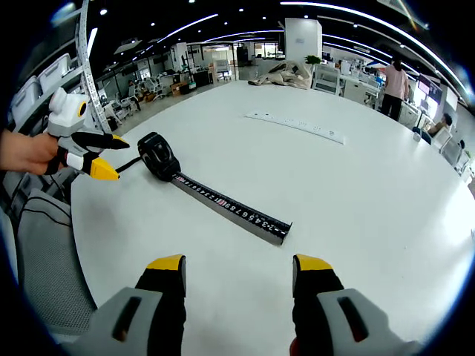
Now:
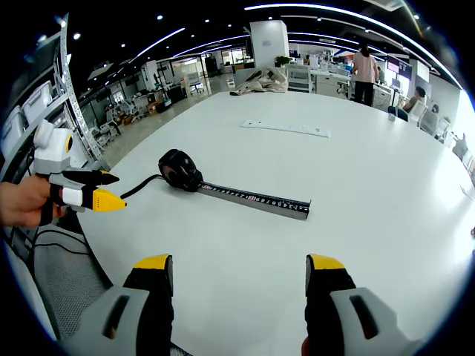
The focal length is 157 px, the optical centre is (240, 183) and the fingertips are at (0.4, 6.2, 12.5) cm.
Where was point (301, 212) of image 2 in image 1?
[275, 235]
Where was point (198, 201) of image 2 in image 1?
[170, 193]
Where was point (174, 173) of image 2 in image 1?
[148, 158]
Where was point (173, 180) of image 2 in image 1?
[148, 165]
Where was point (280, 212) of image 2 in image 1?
[249, 228]
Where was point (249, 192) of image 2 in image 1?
[221, 194]
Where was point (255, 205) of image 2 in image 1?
[223, 213]
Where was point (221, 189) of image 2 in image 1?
[193, 184]
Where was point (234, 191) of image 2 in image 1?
[205, 189]
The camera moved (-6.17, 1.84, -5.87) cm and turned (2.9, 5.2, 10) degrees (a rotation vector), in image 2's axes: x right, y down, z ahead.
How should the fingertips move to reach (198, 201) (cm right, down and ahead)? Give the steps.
In image 1: (170, 193)
Lens distortion: too large to triangulate
Estimated depth ~ 30.9 cm
Right of the camera ~ -8.5 cm
Down from the camera ~ 3.7 cm
From the fingertips = (right, down, depth) - fingertips = (-8.5, 3.7, 30.9) - (0.4, 6.2, 12.5) = (-8.9, -2.5, 18.4) cm
If I closed now, would that point be between the fingertips? no
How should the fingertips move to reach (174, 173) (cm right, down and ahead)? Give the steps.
In image 1: (148, 158)
Lens distortion: too large to triangulate
Estimated depth ~ 29.7 cm
Right of the camera ~ -13.3 cm
Down from the camera ~ -2.0 cm
From the fingertips = (right, down, depth) - fingertips = (-13.3, -2.0, 29.7) - (0.4, 6.2, 12.5) = (-13.7, -8.2, 17.2) cm
If I closed now, would that point be between the fingertips? no
